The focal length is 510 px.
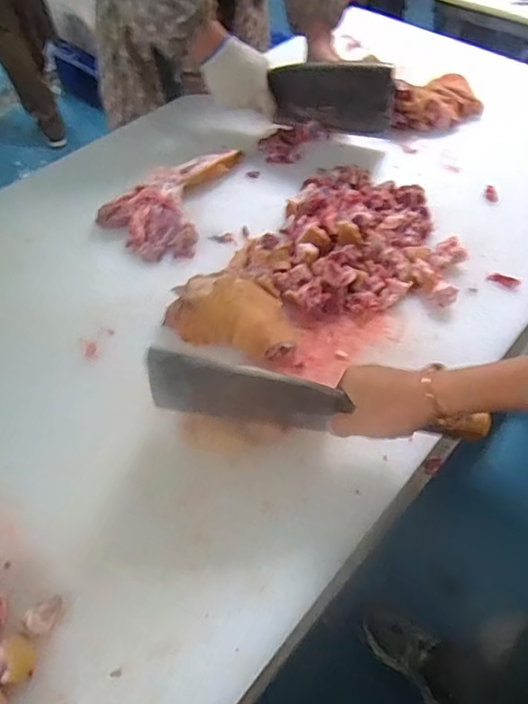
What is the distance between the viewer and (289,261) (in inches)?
27.69

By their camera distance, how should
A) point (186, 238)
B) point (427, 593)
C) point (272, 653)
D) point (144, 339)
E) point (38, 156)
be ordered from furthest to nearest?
point (38, 156)
point (427, 593)
point (186, 238)
point (144, 339)
point (272, 653)

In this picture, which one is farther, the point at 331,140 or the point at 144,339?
the point at 331,140

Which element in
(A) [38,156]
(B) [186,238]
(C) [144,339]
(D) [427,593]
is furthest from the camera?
(A) [38,156]

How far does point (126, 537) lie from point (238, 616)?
132 millimetres

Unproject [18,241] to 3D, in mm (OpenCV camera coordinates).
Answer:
(-359, -162, 744)

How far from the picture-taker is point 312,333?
0.671 m

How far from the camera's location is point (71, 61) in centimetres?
220.3

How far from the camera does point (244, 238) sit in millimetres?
767

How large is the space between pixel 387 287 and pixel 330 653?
2.922 feet

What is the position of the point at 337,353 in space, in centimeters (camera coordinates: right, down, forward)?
(9.4, 0.2, 65.4)

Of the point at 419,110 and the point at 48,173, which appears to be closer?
the point at 48,173

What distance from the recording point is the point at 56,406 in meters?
0.595

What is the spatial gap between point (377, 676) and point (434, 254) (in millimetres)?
925

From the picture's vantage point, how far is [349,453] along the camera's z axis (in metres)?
0.570

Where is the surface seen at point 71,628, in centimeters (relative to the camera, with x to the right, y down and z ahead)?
(-17.4, 25.0, 46.1)

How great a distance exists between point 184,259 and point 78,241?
0.161 metres

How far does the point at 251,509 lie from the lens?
0.538 m

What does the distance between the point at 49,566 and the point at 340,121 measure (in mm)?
803

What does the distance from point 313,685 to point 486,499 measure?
57.7cm

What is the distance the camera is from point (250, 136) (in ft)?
3.024

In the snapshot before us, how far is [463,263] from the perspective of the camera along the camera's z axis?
0.734m

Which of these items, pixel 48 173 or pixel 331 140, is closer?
pixel 48 173
